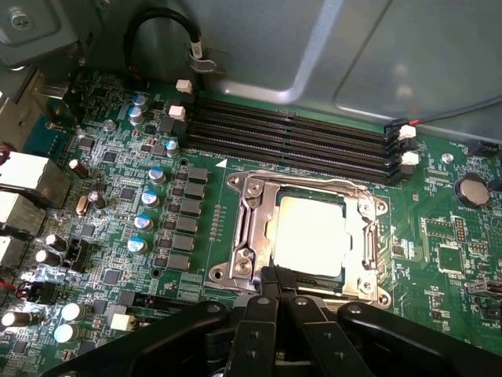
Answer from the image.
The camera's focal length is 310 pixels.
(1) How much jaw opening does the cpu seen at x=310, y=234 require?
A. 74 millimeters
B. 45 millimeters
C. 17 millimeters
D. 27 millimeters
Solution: B
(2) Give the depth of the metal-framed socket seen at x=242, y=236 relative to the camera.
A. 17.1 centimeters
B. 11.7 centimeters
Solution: A
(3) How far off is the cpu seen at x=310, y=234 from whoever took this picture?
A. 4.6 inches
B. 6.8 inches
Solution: B
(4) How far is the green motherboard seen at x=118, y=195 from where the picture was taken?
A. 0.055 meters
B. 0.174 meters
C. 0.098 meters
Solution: B
